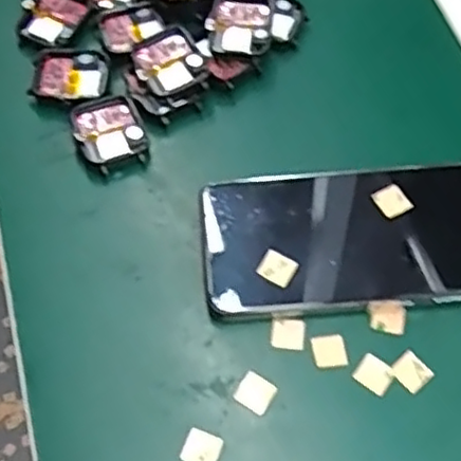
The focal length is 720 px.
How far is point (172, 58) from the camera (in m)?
0.413
